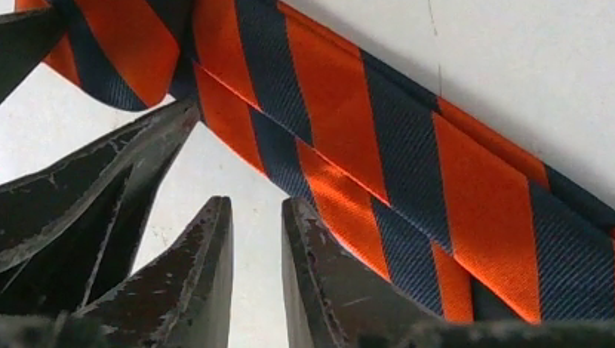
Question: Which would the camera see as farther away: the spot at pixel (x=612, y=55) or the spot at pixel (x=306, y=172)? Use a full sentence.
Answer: Ranking the spot at pixel (x=612, y=55) and the spot at pixel (x=306, y=172) by depth, the farther comes out as the spot at pixel (x=306, y=172).

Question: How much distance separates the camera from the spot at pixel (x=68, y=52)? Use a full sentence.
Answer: The camera is separated from the spot at pixel (x=68, y=52) by 22.0 centimeters.

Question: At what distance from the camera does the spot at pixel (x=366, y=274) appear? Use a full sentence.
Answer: From the viewpoint of this photo, the spot at pixel (x=366, y=274) is 9.8 centimeters away.

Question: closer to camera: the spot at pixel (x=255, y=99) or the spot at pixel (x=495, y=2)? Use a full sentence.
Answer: Between the spot at pixel (x=255, y=99) and the spot at pixel (x=495, y=2), the lens is nearest to the spot at pixel (x=495, y=2).

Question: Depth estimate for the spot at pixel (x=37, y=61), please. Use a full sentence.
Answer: By my estimate, the spot at pixel (x=37, y=61) is 21.9 centimeters from the camera.

